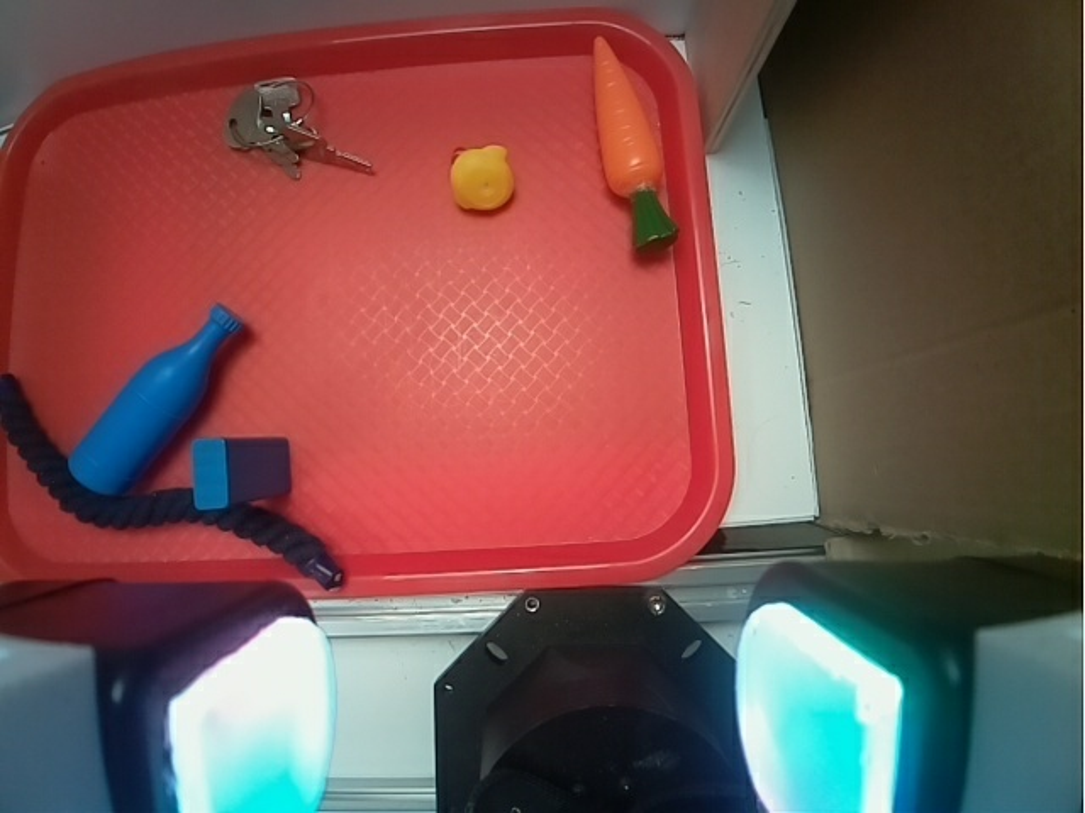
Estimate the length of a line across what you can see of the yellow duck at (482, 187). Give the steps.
Actual size ≈ 3.2 cm
Edge pixels: (482, 146), (482, 210)
Size in pixels = 210 - 146 = 64 px
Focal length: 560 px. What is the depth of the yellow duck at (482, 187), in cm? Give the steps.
Depth = focal length * actual size / size in pixels = 560 * 3.2 / 64 = 28.0 cm
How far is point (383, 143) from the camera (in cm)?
30.4
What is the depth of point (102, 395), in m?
0.299
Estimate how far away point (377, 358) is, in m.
0.294
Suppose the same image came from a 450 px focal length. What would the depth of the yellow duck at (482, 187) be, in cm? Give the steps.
Depth = focal length * actual size / size in pixels = 450 * 3.2 / 64 = 22.5 cm
